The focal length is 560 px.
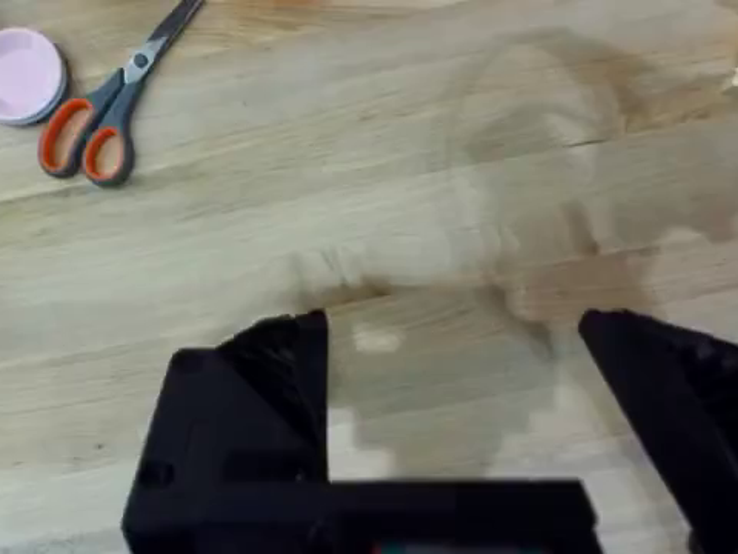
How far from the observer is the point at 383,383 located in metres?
0.436

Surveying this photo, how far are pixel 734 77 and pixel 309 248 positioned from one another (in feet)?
1.172

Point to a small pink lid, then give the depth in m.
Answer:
(14,73), 0.448 m

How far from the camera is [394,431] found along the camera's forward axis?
0.432m

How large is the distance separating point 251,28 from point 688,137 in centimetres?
36.4

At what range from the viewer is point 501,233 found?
451mm

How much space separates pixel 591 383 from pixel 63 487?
41.7cm

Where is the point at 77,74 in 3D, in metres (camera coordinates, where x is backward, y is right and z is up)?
(-0.461, -0.248, 0.172)

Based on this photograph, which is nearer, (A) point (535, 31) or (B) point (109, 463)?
(B) point (109, 463)

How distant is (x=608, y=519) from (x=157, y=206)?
0.424m

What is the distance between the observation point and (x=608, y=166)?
0.459 meters

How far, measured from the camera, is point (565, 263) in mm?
450

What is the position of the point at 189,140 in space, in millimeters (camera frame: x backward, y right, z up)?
(-456, -149, 113)

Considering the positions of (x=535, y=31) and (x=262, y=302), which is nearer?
(x=262, y=302)

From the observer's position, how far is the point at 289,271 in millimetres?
445

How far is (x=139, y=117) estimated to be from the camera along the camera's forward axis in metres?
0.458

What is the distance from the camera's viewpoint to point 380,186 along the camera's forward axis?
45.4 centimetres
